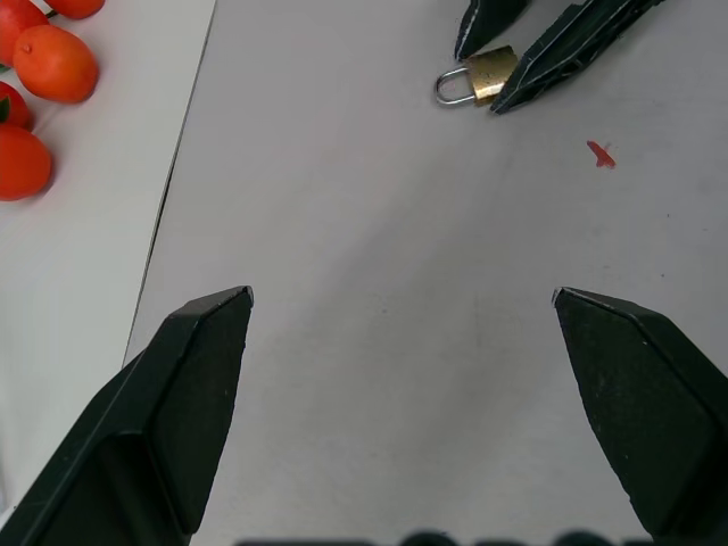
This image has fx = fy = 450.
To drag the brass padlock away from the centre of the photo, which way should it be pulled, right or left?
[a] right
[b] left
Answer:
a
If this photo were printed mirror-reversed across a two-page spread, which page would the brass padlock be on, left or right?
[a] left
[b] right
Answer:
a
